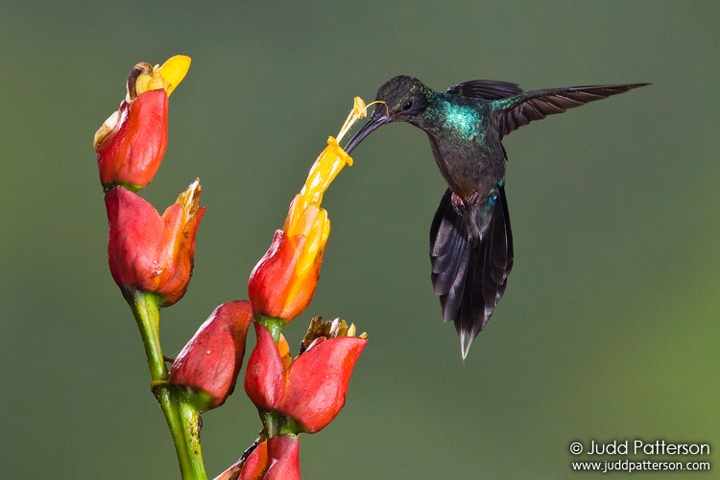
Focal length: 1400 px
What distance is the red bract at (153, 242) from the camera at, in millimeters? Roughly 500 mm from the viewpoint.
